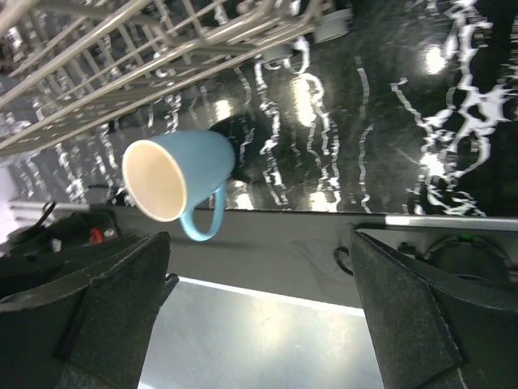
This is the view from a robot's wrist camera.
Operator: To bring the handle within the gripper's grasp, should the gripper travel toward the camera image's right side?
Robot: no
Operator: Is the light blue mug's pixel x-coordinate greater than half the image width?
Robot: no
